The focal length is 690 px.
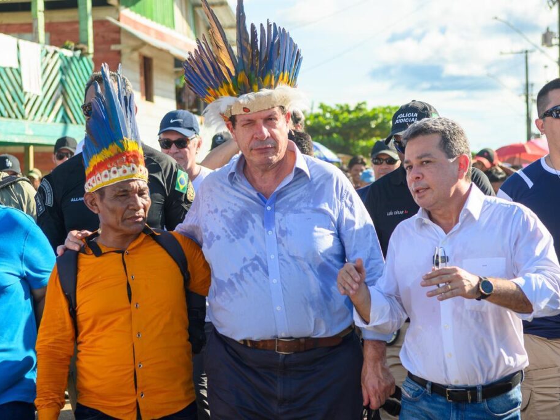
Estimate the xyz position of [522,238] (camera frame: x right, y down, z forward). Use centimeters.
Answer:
(109, 13, 311)

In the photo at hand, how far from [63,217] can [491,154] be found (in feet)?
22.1

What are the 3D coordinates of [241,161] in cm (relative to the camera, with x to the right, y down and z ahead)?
(-21, -27, 378)

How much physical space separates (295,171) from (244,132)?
34cm

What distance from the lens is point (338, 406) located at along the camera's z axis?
3503 millimetres

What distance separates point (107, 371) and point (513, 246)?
204 centimetres

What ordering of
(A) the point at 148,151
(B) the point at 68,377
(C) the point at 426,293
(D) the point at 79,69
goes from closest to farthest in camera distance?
(C) the point at 426,293
(B) the point at 68,377
(A) the point at 148,151
(D) the point at 79,69

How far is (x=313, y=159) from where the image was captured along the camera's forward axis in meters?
3.72

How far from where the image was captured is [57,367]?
3.42 meters

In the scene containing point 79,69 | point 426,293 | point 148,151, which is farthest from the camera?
point 79,69

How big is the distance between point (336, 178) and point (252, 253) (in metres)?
0.59

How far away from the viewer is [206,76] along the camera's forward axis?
390 cm

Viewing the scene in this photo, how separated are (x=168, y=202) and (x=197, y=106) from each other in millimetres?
21789

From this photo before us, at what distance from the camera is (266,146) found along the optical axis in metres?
3.57

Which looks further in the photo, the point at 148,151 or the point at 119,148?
the point at 148,151

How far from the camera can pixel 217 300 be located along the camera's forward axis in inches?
143

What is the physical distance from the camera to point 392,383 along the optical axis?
3.38 meters

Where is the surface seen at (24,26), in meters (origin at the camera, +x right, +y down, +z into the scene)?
(-7.03, -5.06, 18.88)

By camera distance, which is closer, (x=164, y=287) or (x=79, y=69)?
(x=164, y=287)

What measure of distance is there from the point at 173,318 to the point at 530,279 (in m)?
1.76

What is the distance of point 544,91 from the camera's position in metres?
4.57

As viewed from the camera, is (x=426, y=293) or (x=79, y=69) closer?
(x=426, y=293)

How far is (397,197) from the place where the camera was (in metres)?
4.67
